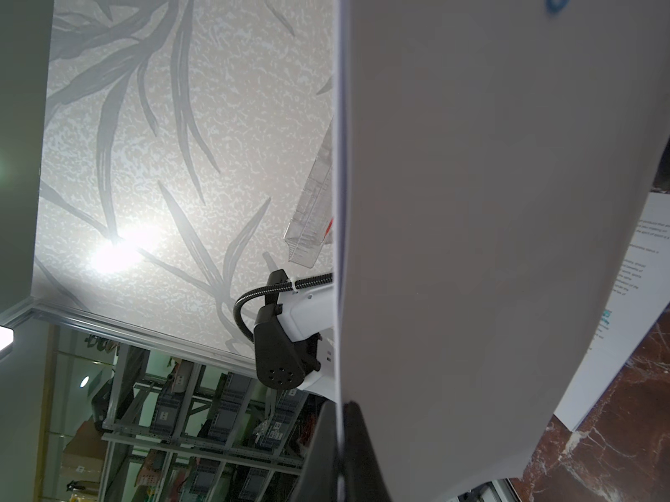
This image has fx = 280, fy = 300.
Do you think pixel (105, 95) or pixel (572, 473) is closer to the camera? pixel (572, 473)
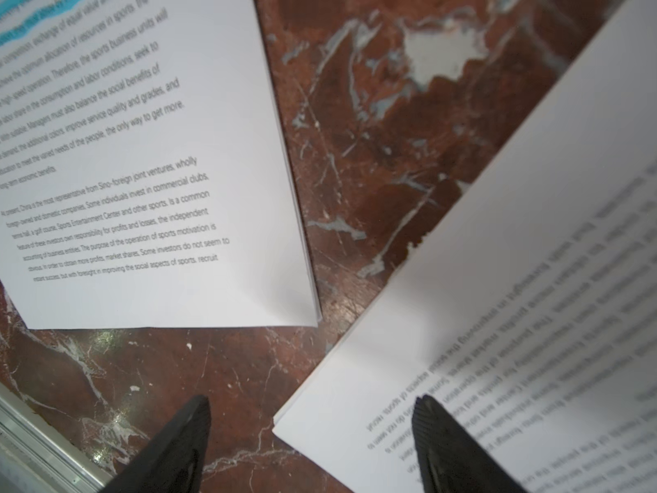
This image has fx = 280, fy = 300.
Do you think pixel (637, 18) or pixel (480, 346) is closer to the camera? pixel (637, 18)
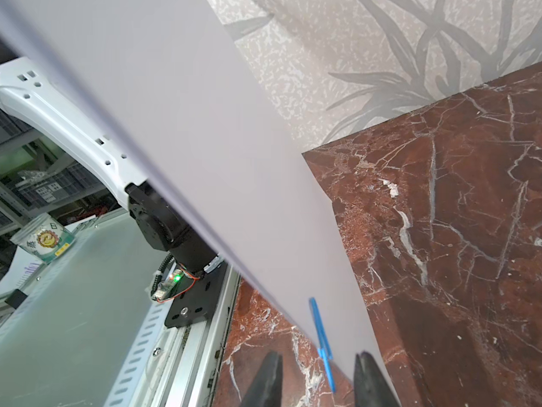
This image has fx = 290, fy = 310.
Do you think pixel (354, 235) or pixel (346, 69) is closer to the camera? pixel (354, 235)
